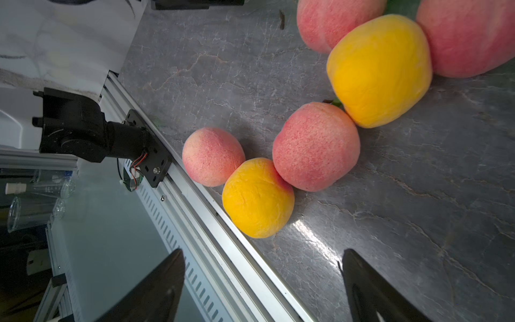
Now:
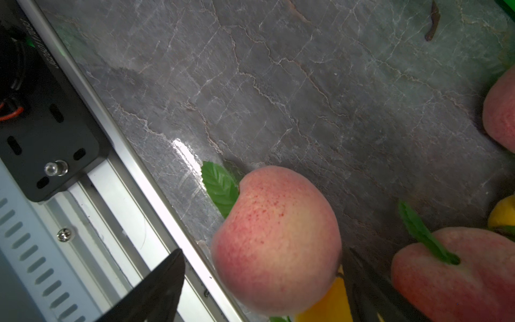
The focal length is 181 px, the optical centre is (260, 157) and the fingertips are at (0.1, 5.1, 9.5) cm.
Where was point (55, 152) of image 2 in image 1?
[156, 164]
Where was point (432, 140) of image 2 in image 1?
[301, 76]
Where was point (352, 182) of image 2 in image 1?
[265, 123]
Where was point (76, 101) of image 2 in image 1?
[160, 144]
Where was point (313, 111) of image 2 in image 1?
[239, 98]
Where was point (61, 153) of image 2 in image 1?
[157, 164]
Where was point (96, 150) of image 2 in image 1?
[167, 159]
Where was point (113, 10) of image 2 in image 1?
[167, 104]
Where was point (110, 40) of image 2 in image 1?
[167, 116]
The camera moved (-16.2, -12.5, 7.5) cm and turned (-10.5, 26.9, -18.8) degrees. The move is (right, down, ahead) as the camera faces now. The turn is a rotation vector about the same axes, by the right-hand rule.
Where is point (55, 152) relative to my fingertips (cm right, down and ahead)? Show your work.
In image 1: (156, 164)
Lens distortion: small
With the camera's turn undone = (156, 164) rotated by (10.5, -26.9, 18.8) degrees = (-10, 49)
Parallax in y = 49 − 152 = -103 px
Pixels from centre = 49 − 157 = -108 px
Depth = (focal length × move down − pixels from centre × move ahead) / parallax = (181 × (-12.5) − (-108) × 7.5) / (-103) = (-2262.5 − (-810)) / (-103) = -1452.5 / (-103) = 14.1 cm
Right of the camera = (x − centre x) × depth / focal length = (55 − 260) × 14.1 / 181 = -16.0 cm
Down from the camera = (y − centre y) × depth / focal length = (152 − 157) × 14.1 / 181 = -0.4 cm
Offset = (right, down, depth) − fingertips = (-16.0, -0.4, 14.1) − (0.1, 5.1, 9.5) = (-16.1, -5.5, 4.6) cm
Between the fingers? no
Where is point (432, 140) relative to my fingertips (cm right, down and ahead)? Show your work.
In image 1: (301, 76)
Lens distortion: small
With the camera's turn undone = (301, 76) rotated by (10.5, -26.9, 18.8) degrees = (247, 41)
Parallax in x = 247 − 432 = -185 px
Pixels from centre = 247 − 260 = -13 px
Depth = (focal length × move right − pixels from centre × move ahead) / parallax = (181 × (-16.2) − (-13) × 7.5) / (-185) = (-2932.2 − (-97.5)) / (-185) = -2834.7 / (-185) = 15.3 cm
Right of the camera = (x − centre x) × depth / focal length = (432 − 260) × 15.3 / 181 = 14.5 cm
Down from the camera = (y − centre y) × depth / focal length = (140 − 157) × 15.3 / 181 = -1.4 cm
Offset = (right, down, depth) − fingertips = (14.5, -1.4, 15.3) − (0.1, 5.1, 9.5) = (14.4, -6.5, 5.8) cm
Between the fingers? no
